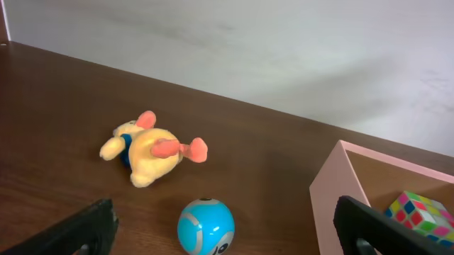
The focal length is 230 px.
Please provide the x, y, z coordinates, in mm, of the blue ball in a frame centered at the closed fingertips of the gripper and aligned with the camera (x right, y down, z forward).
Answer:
(-20, 54, 120)
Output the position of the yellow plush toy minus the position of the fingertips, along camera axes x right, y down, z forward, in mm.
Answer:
(-94, -9, 181)
